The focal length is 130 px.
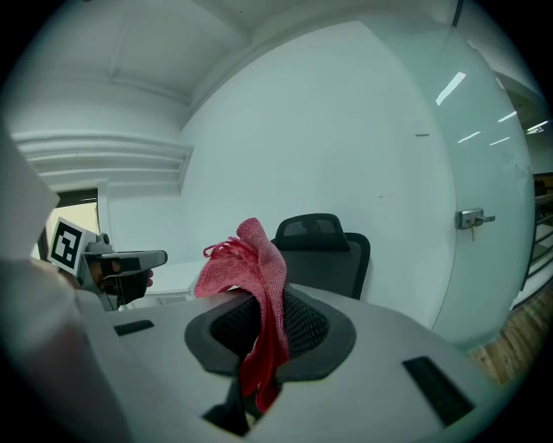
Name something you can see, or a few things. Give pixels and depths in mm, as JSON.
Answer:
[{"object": "cloth", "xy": [271, 285], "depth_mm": 90}, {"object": "chair", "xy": [325, 255], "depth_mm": 588}]

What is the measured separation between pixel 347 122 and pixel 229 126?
921mm

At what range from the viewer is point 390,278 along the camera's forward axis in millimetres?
509

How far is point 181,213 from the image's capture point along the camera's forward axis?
156.5cm

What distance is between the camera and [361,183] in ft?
1.821

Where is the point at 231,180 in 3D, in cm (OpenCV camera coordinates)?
(-36.3, -31.4, 98.8)

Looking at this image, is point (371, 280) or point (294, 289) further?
point (371, 280)

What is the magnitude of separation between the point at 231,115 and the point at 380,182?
122.1 cm

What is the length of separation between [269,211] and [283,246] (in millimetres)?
283

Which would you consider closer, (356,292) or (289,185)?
(356,292)

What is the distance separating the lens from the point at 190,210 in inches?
55.25

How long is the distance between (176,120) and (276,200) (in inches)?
79.22

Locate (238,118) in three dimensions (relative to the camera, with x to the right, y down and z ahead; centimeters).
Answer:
(-30.6, -81.7, 88.5)

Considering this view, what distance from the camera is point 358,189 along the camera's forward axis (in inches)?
22.32

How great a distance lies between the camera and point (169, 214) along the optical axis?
1.441 metres

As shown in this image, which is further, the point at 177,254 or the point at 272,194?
the point at 177,254

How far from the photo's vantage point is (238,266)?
101 mm

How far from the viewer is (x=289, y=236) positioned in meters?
0.626
